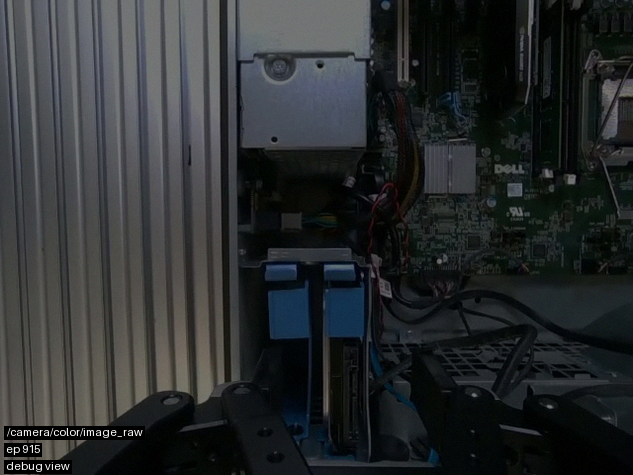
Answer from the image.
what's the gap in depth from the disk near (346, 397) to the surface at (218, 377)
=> Close to 6.2 in.
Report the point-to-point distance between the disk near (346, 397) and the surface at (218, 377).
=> It's about 7.8 in.
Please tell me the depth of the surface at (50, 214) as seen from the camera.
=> 14.2 in.
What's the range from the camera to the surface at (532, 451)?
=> It's 3.7 in away.
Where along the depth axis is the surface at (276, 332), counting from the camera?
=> 8.1 in, roughly.
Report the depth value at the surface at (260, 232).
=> The depth is 8.7 in.
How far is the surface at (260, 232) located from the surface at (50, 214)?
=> Somewhere around 10.2 in.
